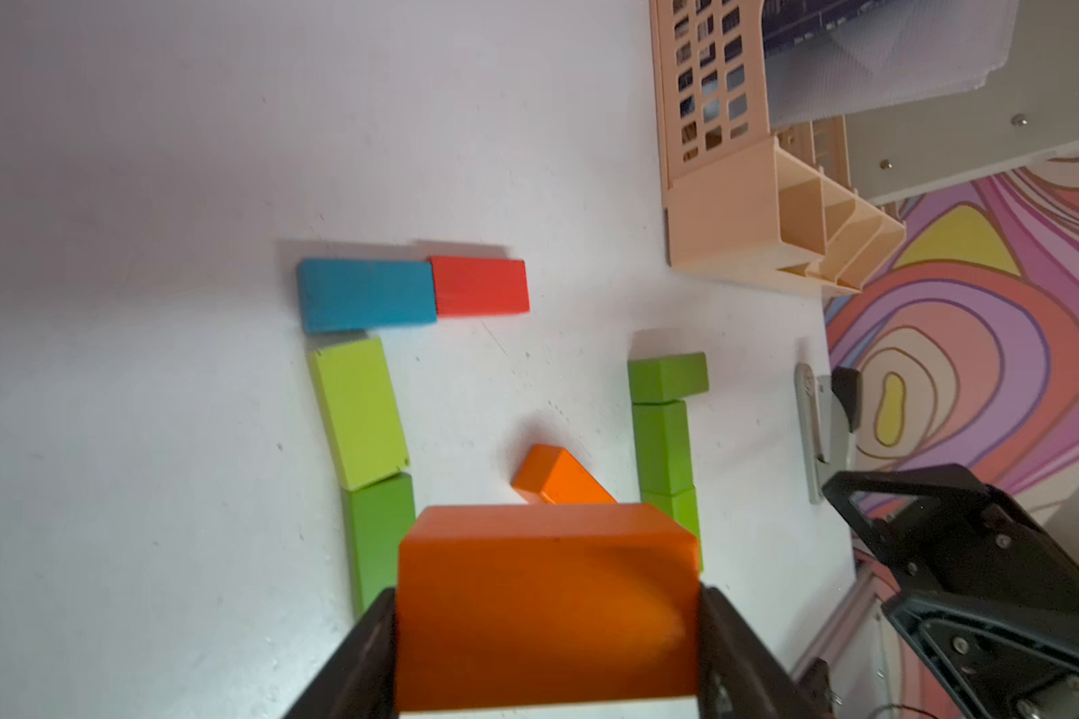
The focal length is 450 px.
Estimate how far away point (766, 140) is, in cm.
31.3
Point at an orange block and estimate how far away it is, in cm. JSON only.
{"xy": [547, 599], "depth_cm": 9.2}
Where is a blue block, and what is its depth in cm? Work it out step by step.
Pixel: (354, 296)
Opposite edges: (299, 297), (433, 286)
Span in pixels = √((433 − 299)² + (297 − 286)²) = 134 px
Physical span ≈ 6.0 cm
Distance = focal length × physical span / span in pixels = 450 × 6.0 / 134 = 20.1 cm
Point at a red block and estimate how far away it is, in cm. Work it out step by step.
Pixel: (480, 288)
Opposite edges: (479, 258), (479, 316)
Span in pixels = 316 − 258 = 58 px
Physical span ≈ 3.0 cm
Distance = focal length × physical span / span in pixels = 450 × 3.0 / 58 = 23.3 cm
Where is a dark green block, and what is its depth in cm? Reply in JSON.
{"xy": [664, 377], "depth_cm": 32.1}
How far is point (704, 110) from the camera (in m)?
0.358
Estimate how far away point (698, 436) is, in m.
0.395
